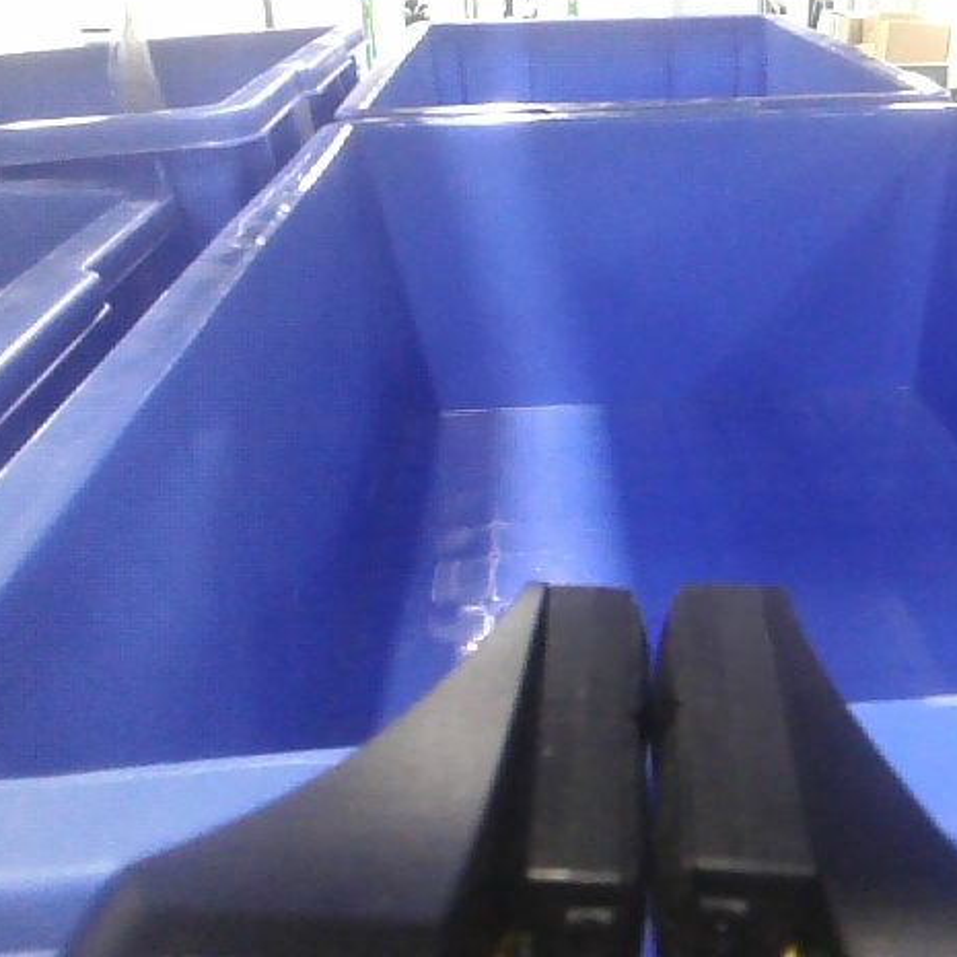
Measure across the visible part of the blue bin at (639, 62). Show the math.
True span: about 33.3 cm
Edges: (374, 71), (863, 55)
Span in pixels = sqrt((863 - 374)^2 + (71 - 55)^2) = 489 px
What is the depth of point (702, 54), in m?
0.89
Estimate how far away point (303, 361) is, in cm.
38.0
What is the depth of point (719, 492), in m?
0.51
